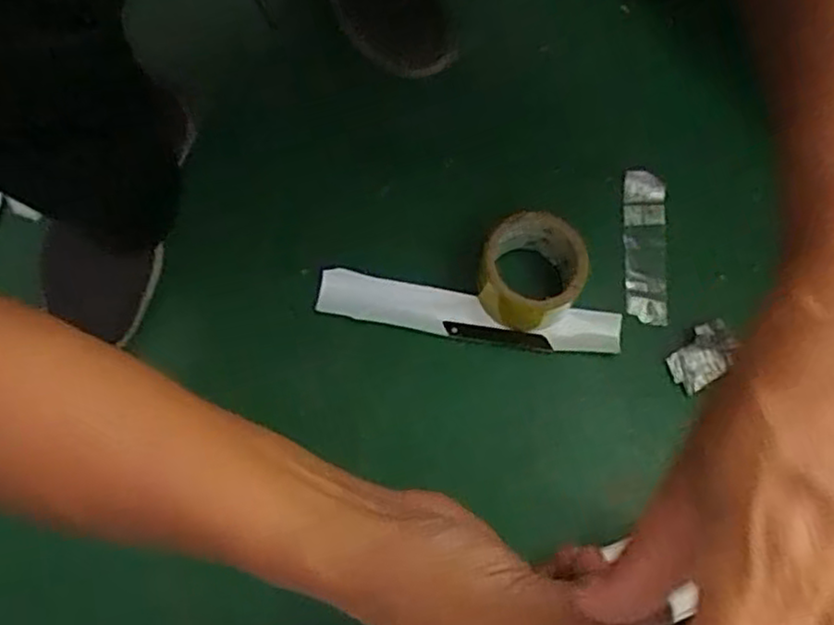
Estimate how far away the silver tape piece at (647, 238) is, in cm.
68.1
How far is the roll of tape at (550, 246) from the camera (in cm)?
63.2
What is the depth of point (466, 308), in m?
0.640
